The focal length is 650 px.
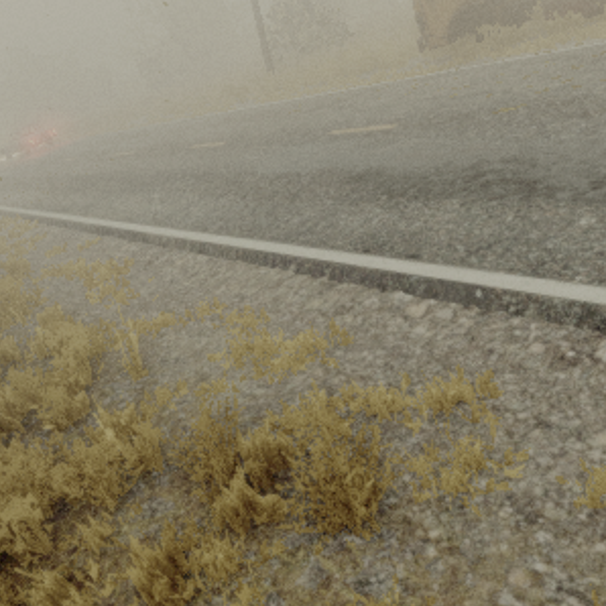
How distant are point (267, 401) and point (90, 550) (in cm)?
164

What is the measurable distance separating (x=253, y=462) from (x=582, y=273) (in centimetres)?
274

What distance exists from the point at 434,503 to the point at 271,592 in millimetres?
987

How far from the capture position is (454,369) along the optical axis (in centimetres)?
491

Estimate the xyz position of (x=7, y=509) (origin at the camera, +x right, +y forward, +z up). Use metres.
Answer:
(-1.99, 4.33, -1.38)

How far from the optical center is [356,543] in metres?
3.82

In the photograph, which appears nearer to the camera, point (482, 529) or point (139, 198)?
point (482, 529)

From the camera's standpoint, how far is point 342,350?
5548 mm

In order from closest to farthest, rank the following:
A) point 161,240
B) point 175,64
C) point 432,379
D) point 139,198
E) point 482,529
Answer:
point 482,529
point 432,379
point 161,240
point 139,198
point 175,64

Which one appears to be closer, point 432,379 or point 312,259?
point 432,379

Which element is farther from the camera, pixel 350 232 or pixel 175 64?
pixel 175 64

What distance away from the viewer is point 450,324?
5380 mm

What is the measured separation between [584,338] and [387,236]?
2438mm

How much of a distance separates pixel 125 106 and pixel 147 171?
84.5ft

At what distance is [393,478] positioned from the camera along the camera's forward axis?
13.6 feet

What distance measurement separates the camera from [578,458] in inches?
155

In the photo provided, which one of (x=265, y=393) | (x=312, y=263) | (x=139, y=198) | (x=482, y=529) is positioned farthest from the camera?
(x=139, y=198)

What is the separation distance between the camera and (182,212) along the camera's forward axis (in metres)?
10.3

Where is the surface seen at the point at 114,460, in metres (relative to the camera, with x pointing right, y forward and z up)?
(-1.44, 4.97, -1.17)

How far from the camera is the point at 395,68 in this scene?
16904mm

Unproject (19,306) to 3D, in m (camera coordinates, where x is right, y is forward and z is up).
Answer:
(-4.00, 8.72, -0.06)

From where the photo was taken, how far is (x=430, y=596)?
344 cm
